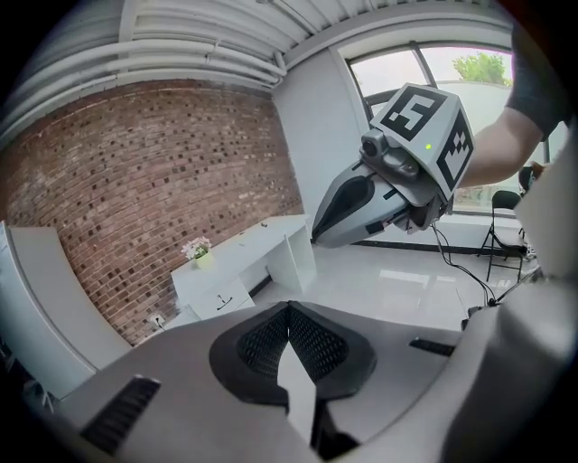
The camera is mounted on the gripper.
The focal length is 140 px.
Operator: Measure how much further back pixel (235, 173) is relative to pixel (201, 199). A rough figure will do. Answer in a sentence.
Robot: Pixel (235, 173) is farther from the camera than pixel (201, 199) by 23 centimeters.
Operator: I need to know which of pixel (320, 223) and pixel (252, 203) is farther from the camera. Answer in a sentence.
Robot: Of pixel (320, 223) and pixel (252, 203), the one with the larger depth is pixel (252, 203).
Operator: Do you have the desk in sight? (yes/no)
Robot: Yes
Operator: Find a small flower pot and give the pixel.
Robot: (197, 251)
